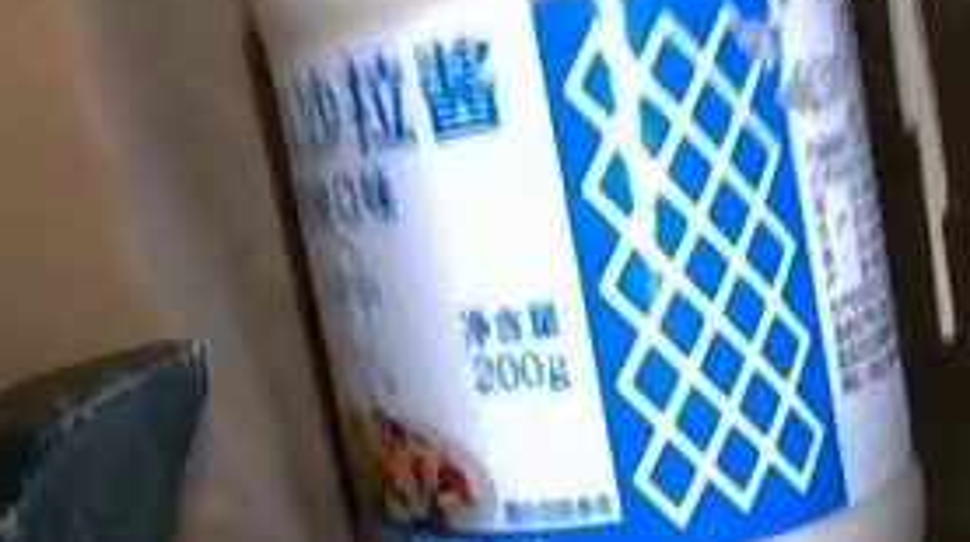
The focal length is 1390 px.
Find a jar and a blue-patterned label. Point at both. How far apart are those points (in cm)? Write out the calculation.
Jar: at (555, 12), depth ≈ 10.5 cm
Blue-patterned label: at (593, 201), depth ≈ 10.7 cm
Offset in the image plane ≈ 1.5 cm
Depth offset = 10.7 - 10.5 = 0.2 cm
Total distance = √(offset in the image plane² + depth offset²) = √(1.5² + 0.2²) = 1.5 cm
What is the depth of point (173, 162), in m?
0.11
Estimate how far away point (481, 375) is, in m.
0.11
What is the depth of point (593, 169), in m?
0.11
